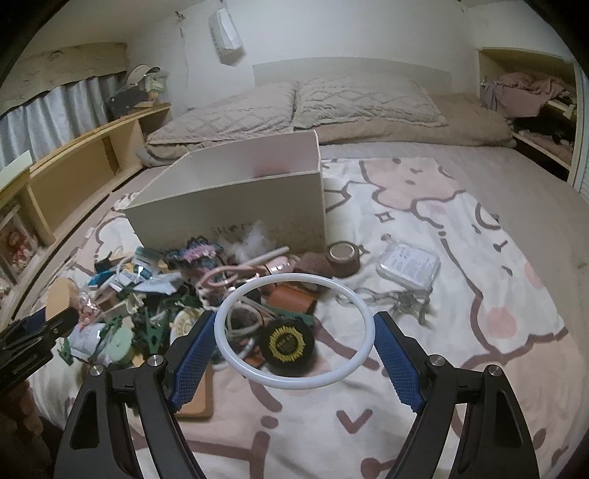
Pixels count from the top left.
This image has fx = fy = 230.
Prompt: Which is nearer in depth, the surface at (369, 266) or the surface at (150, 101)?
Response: the surface at (369, 266)

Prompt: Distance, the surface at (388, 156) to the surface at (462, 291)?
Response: around 0.553 meters

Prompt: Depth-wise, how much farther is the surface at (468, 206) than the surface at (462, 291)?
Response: around 0.117 meters

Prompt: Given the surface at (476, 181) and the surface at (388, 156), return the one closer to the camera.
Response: the surface at (476, 181)

